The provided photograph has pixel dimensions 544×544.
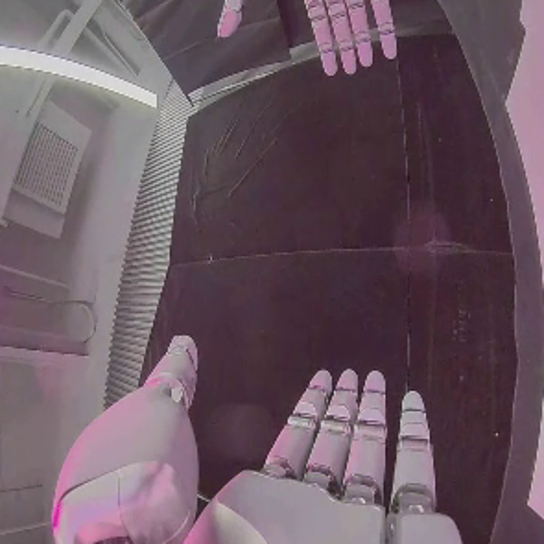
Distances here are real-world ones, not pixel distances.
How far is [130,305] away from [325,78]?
1299 millimetres

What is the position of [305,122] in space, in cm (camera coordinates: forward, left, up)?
(98.3, -13.8, 49.2)

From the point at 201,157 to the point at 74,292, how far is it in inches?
47.24

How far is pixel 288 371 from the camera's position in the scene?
77.3cm

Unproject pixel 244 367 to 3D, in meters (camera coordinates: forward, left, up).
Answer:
(0.839, 0.096, -0.266)

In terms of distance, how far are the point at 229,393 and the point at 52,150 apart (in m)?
1.80

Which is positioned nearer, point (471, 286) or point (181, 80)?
point (471, 286)

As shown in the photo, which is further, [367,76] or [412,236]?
[367,76]

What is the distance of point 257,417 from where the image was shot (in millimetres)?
774

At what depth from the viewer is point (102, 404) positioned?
1.15 meters

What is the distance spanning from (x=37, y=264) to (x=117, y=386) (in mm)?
990

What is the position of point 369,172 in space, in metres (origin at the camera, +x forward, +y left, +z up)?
(0.822, -0.333, 0.281)

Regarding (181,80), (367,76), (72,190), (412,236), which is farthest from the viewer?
(72,190)

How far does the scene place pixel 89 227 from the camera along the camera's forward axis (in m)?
1.52

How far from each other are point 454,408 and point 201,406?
34.10 inches

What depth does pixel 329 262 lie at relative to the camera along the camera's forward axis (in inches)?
31.87

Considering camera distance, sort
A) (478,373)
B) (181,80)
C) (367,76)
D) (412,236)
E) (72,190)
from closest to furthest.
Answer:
(478,373) → (412,236) → (367,76) → (181,80) → (72,190)

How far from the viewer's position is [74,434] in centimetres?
115.8

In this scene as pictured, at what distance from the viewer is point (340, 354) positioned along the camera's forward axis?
726mm

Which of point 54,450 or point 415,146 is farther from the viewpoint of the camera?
point 54,450

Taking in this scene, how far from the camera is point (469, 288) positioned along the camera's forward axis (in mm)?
621

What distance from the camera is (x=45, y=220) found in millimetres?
1320

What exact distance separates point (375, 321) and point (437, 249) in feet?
0.88
